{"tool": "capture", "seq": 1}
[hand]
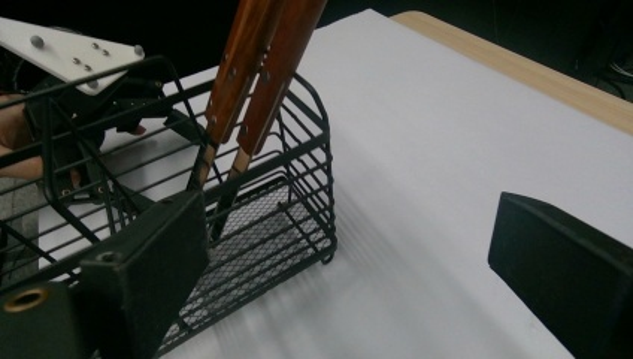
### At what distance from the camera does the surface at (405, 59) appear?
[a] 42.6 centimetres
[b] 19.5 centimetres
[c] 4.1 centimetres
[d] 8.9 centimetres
[a] 42.6 centimetres

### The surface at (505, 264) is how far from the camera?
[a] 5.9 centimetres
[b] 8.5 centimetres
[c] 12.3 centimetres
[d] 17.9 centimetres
[b] 8.5 centimetres

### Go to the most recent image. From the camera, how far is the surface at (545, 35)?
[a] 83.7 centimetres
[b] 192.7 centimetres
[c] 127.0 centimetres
[c] 127.0 centimetres

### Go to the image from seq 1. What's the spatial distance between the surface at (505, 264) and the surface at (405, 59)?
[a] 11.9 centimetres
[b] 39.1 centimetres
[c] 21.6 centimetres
[b] 39.1 centimetres

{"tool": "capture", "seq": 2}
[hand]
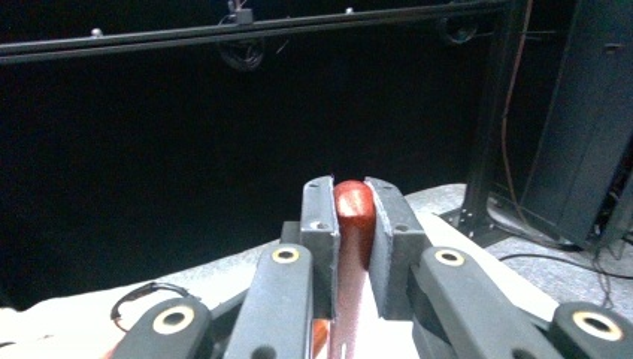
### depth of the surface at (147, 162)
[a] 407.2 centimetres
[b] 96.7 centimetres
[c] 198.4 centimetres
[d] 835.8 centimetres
[b] 96.7 centimetres

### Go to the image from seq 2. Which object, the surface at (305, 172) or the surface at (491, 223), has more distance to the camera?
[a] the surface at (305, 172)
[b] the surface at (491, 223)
[b] the surface at (491, 223)

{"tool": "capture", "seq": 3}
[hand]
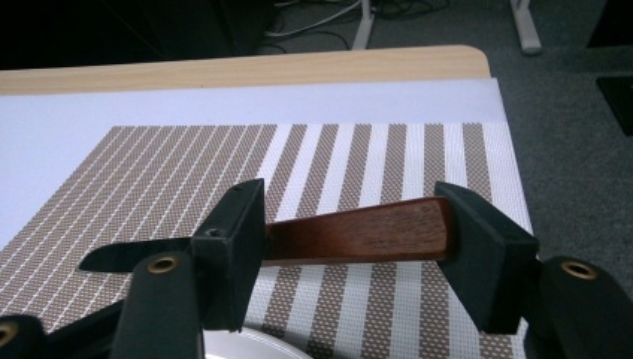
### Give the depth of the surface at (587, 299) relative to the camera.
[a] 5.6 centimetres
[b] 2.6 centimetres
[a] 5.6 centimetres

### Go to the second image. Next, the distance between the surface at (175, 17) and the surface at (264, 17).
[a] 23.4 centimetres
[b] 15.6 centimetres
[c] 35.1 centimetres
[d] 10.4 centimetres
[a] 23.4 centimetres

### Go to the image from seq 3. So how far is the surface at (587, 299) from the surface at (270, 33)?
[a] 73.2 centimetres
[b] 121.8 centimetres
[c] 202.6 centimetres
[c] 202.6 centimetres

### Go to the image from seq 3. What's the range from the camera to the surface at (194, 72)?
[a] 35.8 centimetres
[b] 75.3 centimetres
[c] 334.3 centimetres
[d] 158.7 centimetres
[a] 35.8 centimetres

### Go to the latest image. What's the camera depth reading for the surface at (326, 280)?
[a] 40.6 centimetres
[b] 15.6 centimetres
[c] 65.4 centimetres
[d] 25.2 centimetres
[b] 15.6 centimetres

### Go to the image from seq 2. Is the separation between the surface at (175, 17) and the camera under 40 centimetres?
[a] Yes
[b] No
[b] No

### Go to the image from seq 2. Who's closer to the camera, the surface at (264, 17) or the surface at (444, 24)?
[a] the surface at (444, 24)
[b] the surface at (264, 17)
[b] the surface at (264, 17)

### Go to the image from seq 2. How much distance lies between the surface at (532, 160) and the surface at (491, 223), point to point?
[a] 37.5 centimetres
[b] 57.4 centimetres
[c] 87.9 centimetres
[a] 37.5 centimetres

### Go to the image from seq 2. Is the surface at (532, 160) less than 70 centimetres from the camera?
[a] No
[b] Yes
[a] No

